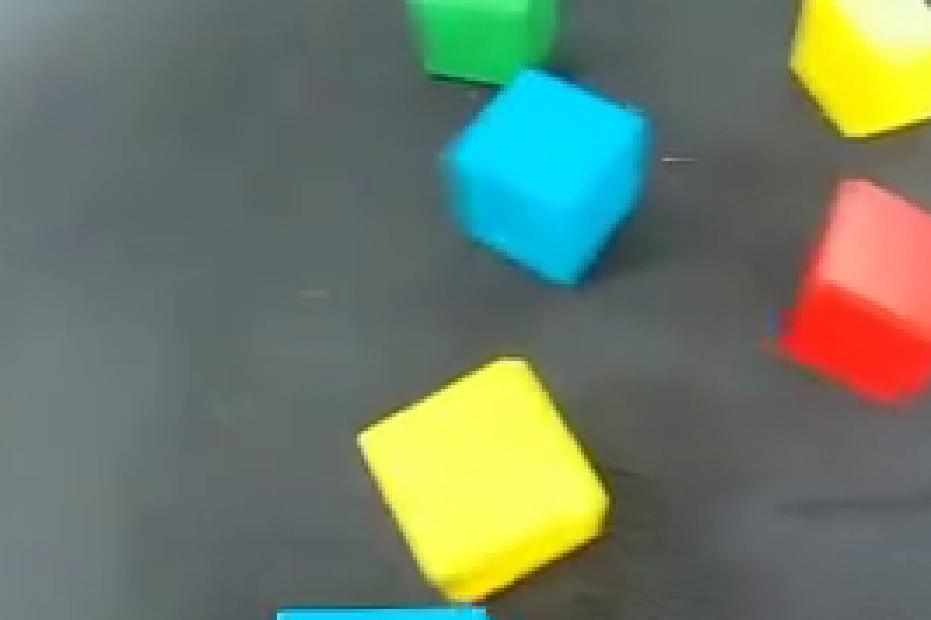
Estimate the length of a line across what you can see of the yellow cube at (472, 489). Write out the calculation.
True size ≈ 3.2 cm
Edges: (400, 528), (573, 435)
Size in pixels = √((573 − 400)² + (528 − 435)²) = 196 px
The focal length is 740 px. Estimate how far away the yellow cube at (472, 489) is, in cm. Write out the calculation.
Depth = focal length × true size / size in pixels = 740 × 3.2 / 196 = 12.1 cm
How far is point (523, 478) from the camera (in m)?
0.120
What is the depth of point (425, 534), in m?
0.120
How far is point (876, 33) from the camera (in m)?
0.136
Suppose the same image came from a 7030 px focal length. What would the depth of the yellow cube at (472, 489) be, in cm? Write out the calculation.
Depth = focal length × true size / size in pixels = 7030 × 3.2 / 196 = 114.8 cm
